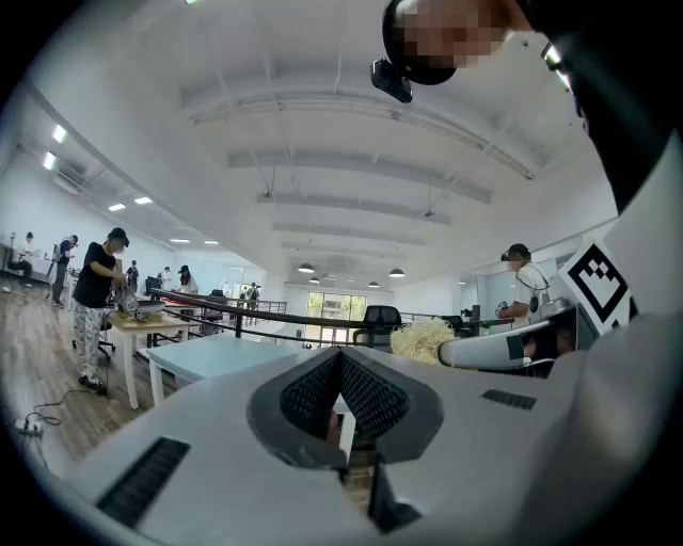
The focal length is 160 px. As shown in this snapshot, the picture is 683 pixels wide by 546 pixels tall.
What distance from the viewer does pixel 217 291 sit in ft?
12.20

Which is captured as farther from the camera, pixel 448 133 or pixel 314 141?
pixel 314 141

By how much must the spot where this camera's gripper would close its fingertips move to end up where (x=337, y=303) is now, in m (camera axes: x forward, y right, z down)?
(5.993, -0.085, 1.396)

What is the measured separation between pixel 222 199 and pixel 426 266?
19.983 feet

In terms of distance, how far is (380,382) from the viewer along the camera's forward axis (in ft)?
0.21

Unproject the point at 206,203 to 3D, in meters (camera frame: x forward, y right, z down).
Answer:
(2.322, -2.449, -1.164)

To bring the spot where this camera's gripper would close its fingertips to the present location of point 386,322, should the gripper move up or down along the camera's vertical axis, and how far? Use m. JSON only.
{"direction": "down", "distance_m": 0.427}

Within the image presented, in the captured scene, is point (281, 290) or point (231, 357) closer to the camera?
point (231, 357)

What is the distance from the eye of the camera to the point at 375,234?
5.25 meters

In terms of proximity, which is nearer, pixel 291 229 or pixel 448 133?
pixel 448 133

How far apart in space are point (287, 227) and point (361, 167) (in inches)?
134.93

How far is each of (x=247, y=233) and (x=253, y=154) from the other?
8.103 ft

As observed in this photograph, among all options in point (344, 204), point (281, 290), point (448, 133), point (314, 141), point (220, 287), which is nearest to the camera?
point (448, 133)

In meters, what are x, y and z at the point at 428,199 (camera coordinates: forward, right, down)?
(3.366, 2.116, -1.586)

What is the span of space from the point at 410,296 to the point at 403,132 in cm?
538.0

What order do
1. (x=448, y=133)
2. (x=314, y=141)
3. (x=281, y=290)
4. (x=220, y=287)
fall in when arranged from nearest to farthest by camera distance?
(x=448, y=133), (x=314, y=141), (x=220, y=287), (x=281, y=290)

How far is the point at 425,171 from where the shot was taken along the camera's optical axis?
2.57 metres

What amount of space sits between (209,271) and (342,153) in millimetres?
5792

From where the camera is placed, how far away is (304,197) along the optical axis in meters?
3.90

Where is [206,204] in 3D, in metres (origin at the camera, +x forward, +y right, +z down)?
(2.324, -2.447, -1.143)

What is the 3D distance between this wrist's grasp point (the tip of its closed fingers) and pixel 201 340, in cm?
149.0

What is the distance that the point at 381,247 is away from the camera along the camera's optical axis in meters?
5.92

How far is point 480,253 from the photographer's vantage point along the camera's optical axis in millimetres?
3213

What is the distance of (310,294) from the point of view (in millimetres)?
6156

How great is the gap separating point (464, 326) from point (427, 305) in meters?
4.02

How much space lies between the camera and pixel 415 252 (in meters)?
5.79

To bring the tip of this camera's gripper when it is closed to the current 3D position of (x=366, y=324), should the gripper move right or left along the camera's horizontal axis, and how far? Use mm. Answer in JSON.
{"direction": "right", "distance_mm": 216}
